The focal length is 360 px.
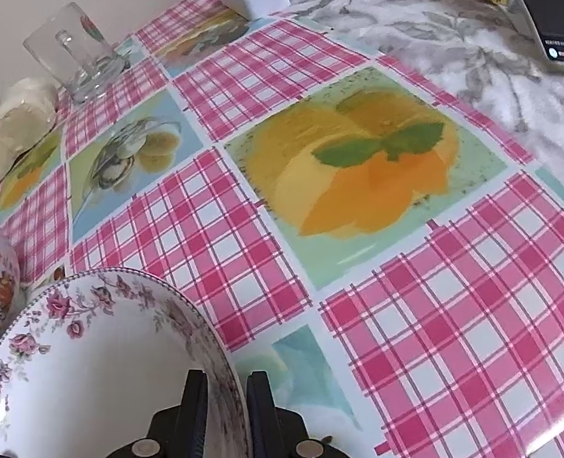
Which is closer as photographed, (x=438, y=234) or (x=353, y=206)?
(x=438, y=234)

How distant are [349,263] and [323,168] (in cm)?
5.5

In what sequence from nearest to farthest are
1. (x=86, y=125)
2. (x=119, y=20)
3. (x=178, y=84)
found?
(x=178, y=84) < (x=86, y=125) < (x=119, y=20)

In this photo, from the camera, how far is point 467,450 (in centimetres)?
8.9

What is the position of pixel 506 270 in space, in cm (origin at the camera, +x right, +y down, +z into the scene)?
(9.0, 1.2, 11.9)

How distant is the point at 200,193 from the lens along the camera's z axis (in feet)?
0.638

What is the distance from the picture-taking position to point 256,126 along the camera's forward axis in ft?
0.690

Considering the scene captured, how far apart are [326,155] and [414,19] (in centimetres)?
17.1

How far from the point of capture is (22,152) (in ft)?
1.165

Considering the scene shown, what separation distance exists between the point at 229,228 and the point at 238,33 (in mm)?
234

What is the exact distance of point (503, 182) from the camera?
0.141 metres

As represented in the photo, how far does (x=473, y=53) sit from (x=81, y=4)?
1.805 ft

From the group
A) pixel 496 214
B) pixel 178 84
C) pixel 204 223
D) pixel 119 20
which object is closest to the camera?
pixel 496 214

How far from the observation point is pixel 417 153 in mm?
164

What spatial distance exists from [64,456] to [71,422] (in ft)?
0.064

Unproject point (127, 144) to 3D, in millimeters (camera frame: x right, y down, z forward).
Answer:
(-119, -71, 257)

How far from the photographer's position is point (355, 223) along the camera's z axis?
0.153m

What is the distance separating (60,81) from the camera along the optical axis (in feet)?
1.174

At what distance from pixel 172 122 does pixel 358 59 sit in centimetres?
14.2

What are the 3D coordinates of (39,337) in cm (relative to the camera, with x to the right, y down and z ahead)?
(-12.4, 5.3, 14.4)

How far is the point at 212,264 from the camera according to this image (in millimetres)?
164

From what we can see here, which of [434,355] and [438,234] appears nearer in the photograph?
[434,355]

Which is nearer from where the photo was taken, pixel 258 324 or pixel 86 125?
pixel 258 324
